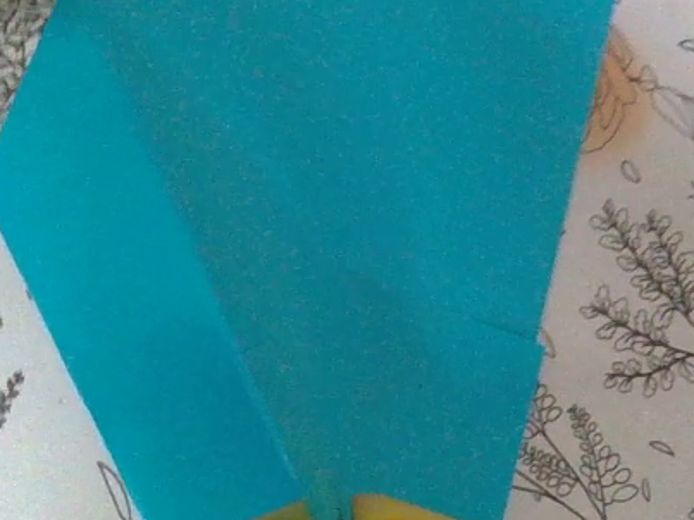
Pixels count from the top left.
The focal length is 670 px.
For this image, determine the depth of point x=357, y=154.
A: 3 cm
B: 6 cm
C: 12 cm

C

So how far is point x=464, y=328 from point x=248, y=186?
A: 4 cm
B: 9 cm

A

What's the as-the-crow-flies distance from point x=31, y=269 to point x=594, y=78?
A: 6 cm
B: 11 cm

B

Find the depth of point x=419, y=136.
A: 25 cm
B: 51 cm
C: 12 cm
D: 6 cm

C

